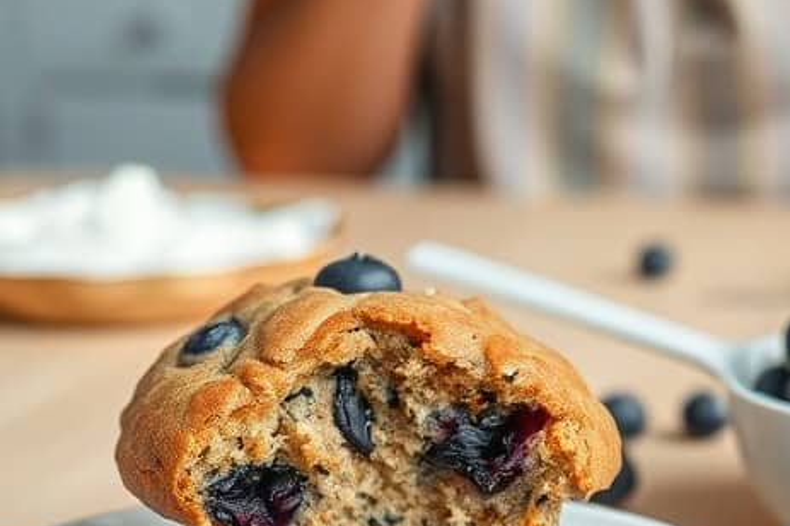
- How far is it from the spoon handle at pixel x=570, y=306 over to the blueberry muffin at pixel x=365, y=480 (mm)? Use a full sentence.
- The distance of the spoon handle at pixel x=570, y=306 from the blueberry muffin at pixel x=365, y=480 is about 99 mm.
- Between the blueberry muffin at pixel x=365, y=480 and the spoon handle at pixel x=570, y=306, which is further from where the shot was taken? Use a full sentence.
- Of the spoon handle at pixel x=570, y=306 and the blueberry muffin at pixel x=365, y=480, the one sitting further away is the spoon handle.
